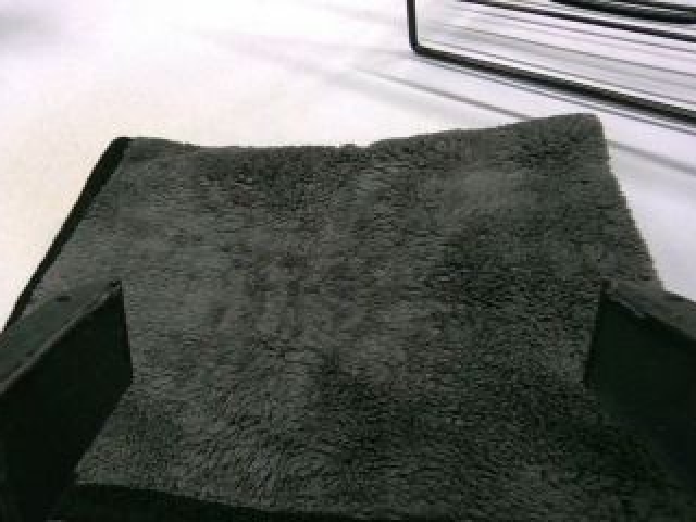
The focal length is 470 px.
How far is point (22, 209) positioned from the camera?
0.227 m

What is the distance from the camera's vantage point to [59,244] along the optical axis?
0.587ft

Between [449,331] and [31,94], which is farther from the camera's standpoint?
[31,94]

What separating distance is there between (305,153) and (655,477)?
0.146 metres

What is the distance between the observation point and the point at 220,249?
16.4 centimetres

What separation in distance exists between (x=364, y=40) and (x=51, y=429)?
0.266m

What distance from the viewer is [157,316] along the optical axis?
15.0cm

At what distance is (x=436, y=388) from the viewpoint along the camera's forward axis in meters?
0.122

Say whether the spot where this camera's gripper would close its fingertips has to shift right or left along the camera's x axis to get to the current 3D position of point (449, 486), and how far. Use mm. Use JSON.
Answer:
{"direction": "right", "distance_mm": 23}

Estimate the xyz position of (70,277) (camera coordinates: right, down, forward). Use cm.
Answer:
(-10.3, 0.6, 16.7)

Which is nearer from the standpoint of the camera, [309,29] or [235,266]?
[235,266]

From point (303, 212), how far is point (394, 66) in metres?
0.128

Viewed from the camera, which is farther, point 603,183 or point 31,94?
point 31,94

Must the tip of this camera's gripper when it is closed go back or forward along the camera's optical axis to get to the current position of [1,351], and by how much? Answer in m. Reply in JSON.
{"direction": "back", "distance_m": 0.051}

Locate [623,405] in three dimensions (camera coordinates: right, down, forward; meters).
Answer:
(0.047, 0.025, 0.085)

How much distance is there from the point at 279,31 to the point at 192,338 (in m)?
0.230

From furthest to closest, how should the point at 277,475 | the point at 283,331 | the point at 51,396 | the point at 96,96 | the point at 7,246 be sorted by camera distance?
the point at 96,96, the point at 7,246, the point at 283,331, the point at 277,475, the point at 51,396

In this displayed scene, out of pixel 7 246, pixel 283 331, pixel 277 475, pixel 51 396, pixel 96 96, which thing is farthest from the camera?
pixel 96 96

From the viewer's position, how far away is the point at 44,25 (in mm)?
374

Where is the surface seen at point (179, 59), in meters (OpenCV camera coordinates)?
(-0.109, -0.130, 0.297)

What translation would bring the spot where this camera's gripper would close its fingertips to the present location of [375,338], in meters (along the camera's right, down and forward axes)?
(0.007, 0.015, 0.021)

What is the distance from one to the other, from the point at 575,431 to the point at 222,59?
10.81 inches

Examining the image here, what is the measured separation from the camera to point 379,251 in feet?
0.492

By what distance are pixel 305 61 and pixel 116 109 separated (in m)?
0.117

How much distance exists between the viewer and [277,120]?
0.240m

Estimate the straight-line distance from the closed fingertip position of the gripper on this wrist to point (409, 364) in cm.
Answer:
3.0

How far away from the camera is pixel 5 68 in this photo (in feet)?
1.101
